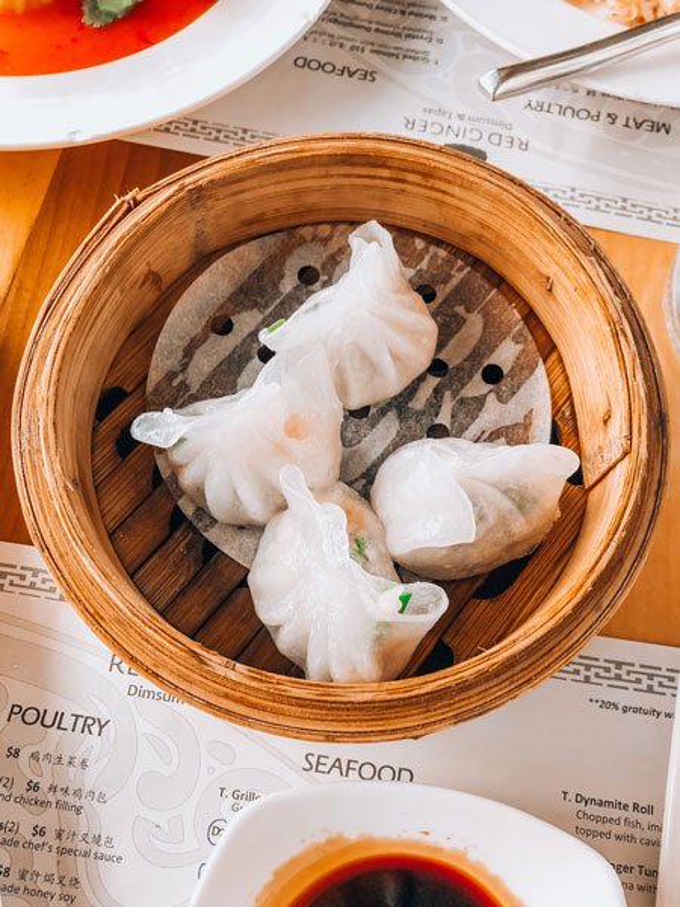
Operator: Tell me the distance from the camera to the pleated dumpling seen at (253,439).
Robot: 47.3cm
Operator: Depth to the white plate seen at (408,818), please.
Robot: 45.2cm
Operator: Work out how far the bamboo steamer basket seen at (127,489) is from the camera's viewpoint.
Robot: 47.8cm
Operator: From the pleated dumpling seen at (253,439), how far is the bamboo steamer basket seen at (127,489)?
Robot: 4.0cm
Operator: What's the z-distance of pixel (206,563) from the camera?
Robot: 47.5cm
